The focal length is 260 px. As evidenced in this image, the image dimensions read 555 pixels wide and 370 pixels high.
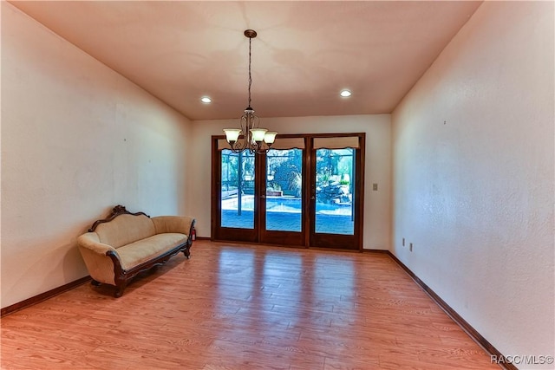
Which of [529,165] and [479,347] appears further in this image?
[479,347]

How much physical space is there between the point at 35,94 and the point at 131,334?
98.6 inches

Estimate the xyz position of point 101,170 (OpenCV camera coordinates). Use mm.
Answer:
(-2309, -193, 3352)

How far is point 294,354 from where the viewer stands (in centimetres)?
191

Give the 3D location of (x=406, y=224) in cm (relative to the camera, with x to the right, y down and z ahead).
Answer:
(193, 60, 384)

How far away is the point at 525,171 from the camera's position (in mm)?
1606

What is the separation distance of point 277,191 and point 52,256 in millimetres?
3520

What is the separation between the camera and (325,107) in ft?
14.9

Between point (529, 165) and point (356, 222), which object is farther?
point (356, 222)

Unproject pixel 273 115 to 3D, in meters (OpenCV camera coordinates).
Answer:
(-0.08, -1.38, 5.10)

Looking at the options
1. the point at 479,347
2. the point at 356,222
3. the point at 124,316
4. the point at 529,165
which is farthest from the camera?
the point at 356,222

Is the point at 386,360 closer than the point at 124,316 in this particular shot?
Yes

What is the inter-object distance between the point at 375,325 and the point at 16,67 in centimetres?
408

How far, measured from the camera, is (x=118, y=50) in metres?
2.89

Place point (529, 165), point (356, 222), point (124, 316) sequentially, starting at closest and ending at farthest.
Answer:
point (529, 165), point (124, 316), point (356, 222)

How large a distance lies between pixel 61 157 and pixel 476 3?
13.7ft

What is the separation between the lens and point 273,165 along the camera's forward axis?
524 centimetres

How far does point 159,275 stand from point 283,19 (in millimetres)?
3403

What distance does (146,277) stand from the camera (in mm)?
3410

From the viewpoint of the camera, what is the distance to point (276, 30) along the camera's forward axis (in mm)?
2416

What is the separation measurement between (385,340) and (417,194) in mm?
1992

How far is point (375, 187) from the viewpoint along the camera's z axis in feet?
16.0

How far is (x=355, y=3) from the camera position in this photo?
2025 millimetres
